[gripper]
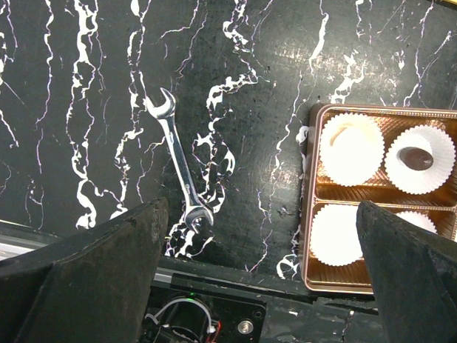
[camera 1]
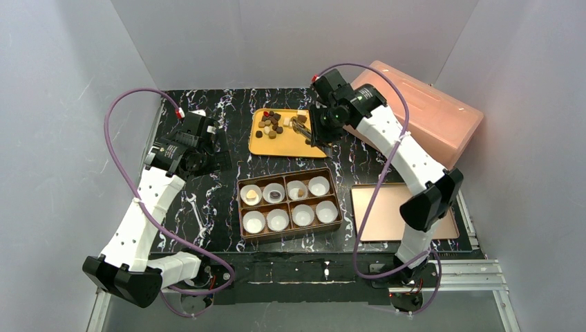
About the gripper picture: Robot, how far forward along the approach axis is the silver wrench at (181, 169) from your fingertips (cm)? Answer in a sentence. Depth-wise, along the approach, the silver wrench at (181, 169) lies in front of the fingers by 15.7 cm.
